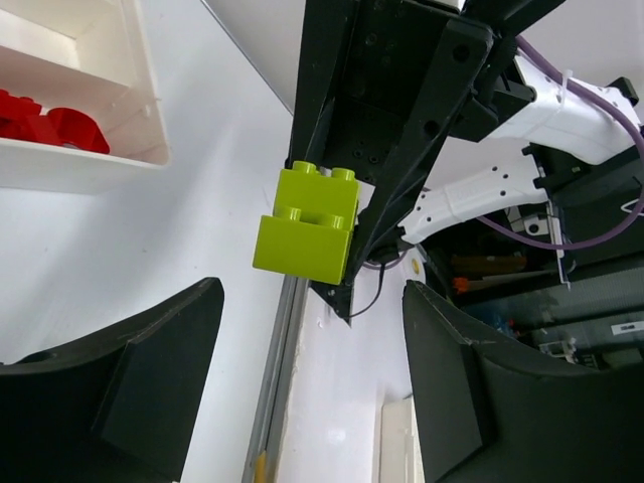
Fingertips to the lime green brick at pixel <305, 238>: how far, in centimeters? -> My estimate: 2.1 centimeters.
